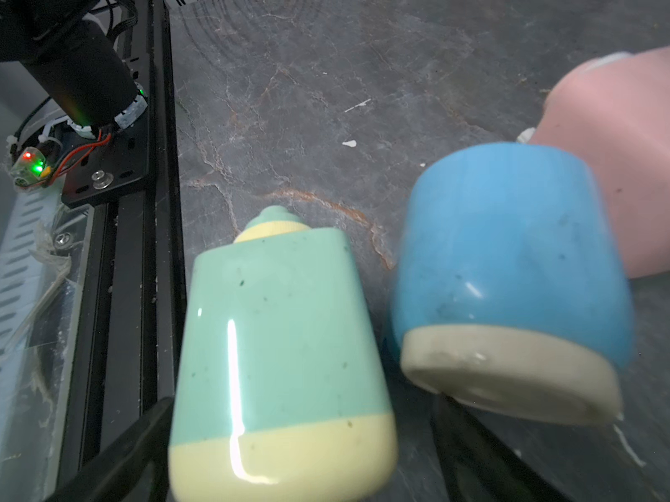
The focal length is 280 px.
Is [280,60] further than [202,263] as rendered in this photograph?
Yes

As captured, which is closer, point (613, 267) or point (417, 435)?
point (613, 267)

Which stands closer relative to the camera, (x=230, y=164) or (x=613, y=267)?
(x=613, y=267)

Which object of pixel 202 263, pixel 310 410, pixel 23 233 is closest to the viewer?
pixel 310 410

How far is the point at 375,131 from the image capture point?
224mm

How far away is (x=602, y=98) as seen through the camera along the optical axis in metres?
0.110

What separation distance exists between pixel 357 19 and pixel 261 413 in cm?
37.8

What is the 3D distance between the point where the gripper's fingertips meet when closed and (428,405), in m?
0.064

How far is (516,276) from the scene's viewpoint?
0.229 ft

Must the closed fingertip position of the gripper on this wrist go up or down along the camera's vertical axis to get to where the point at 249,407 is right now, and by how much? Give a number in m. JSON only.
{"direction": "up", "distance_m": 0.018}

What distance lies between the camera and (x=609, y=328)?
6.6cm

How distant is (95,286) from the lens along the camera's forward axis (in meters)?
0.166

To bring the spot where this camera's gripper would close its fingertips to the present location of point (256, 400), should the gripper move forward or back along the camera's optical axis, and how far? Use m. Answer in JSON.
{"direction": "back", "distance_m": 0.033}

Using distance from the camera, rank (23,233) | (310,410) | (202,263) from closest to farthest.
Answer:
(310,410), (202,263), (23,233)

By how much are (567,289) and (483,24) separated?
32.1 centimetres

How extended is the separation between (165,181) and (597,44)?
37.2 centimetres

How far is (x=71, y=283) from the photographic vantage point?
166mm

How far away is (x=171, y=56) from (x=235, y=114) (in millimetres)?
163

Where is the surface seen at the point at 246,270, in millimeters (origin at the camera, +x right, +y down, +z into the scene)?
(-26, 5, 80)

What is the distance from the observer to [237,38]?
0.321m

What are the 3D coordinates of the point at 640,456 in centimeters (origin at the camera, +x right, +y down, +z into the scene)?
(11.7, 7.4, 12.2)

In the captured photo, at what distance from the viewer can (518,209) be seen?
78 millimetres

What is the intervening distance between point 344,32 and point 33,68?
277mm

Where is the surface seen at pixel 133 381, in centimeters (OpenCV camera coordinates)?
(-10.7, 6.5, 13.9)

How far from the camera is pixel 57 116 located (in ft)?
0.858

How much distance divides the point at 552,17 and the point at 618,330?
33.9cm

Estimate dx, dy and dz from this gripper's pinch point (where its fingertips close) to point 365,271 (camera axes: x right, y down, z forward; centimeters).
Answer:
(2.6, -3.9, 7.1)
